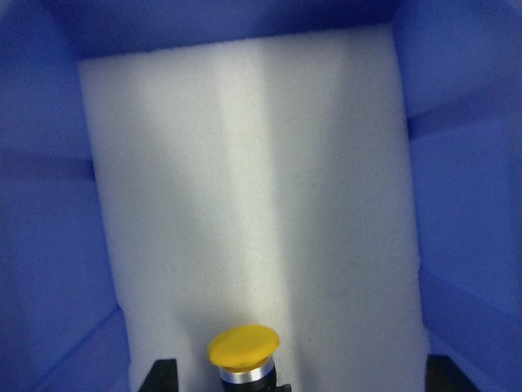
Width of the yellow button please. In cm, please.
3.7
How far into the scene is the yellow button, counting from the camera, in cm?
21.6
